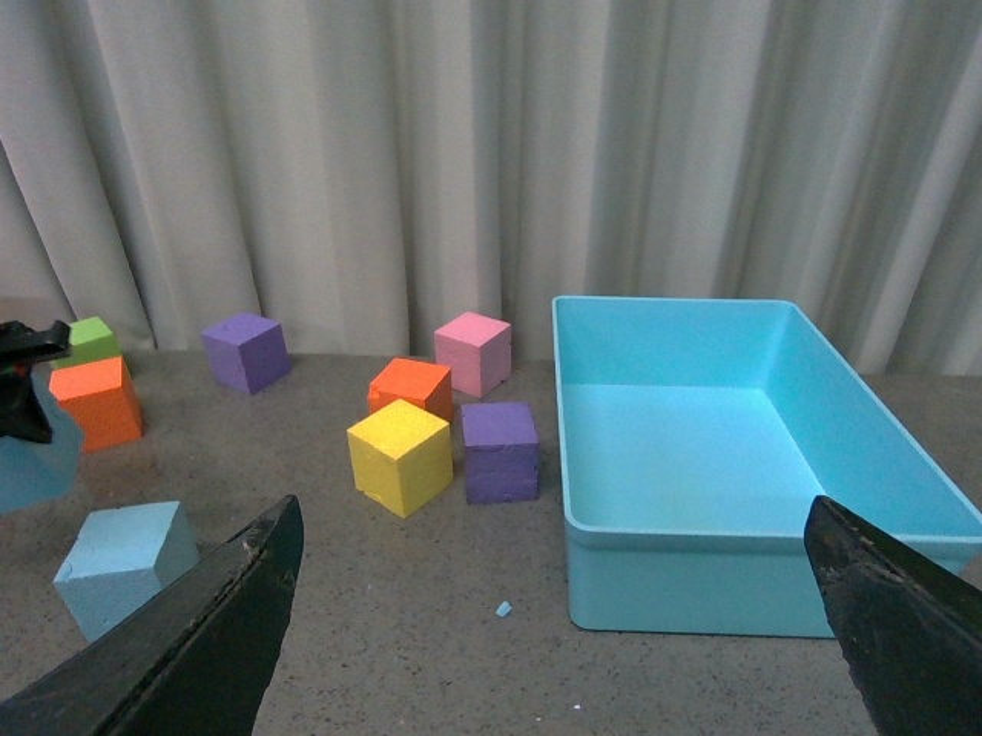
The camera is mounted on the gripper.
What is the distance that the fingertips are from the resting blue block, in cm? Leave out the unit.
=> 36.2
